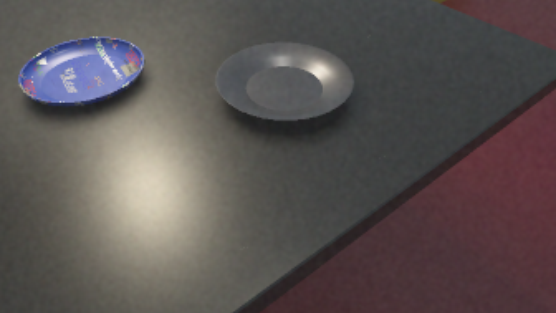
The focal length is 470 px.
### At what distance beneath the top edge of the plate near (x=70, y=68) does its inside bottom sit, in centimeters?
1.6

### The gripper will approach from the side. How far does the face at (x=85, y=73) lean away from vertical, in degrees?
90

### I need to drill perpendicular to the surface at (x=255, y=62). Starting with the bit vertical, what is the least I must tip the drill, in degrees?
24

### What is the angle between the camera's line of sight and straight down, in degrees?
46

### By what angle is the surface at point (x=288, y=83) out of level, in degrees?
0

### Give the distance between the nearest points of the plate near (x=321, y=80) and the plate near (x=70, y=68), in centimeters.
10.5

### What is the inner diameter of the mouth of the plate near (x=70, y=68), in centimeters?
16.1

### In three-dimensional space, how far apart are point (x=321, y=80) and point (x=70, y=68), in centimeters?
36.1

